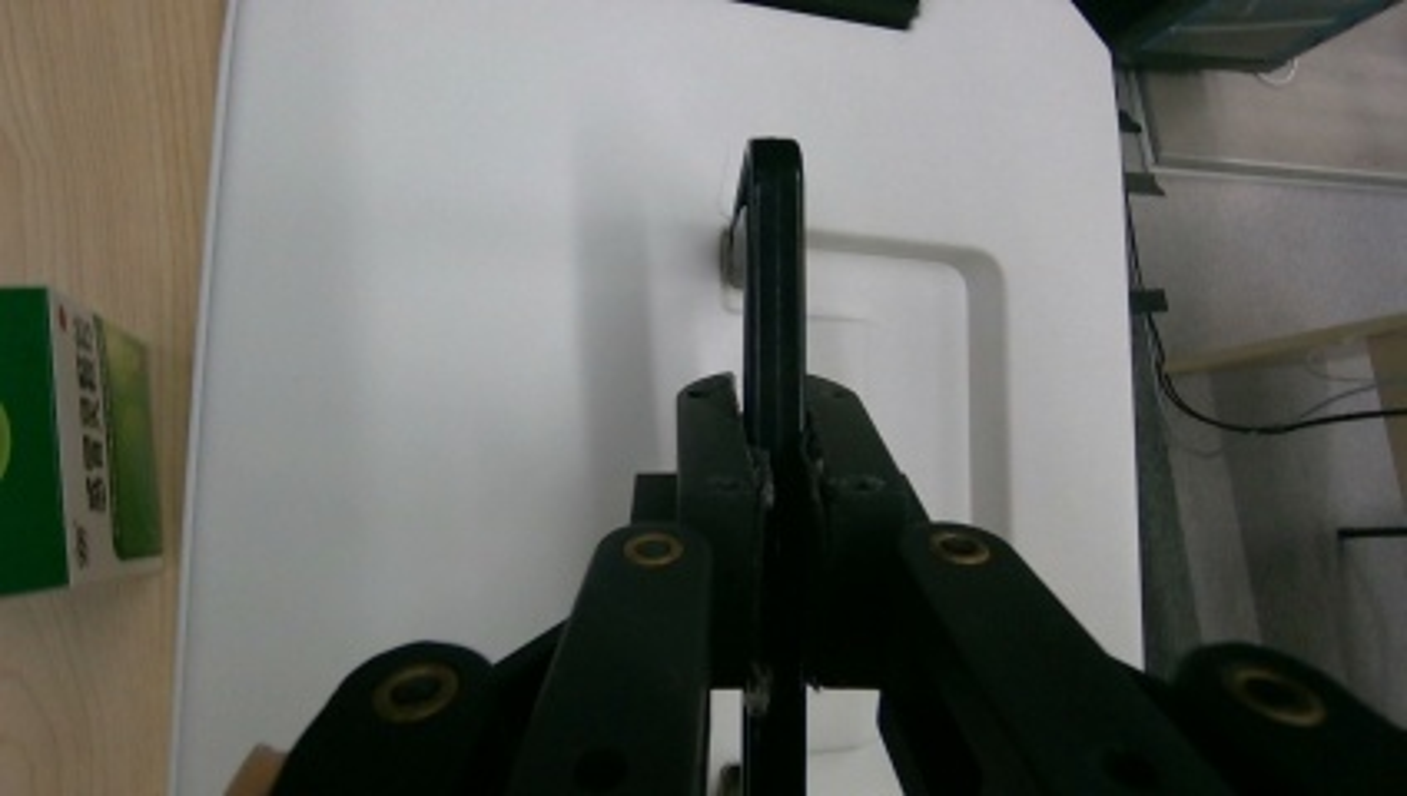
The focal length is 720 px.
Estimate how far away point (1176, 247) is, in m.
1.468
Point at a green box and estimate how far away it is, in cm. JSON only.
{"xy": [81, 509], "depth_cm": 20.5}
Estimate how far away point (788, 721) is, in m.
0.085
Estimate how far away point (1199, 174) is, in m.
1.530
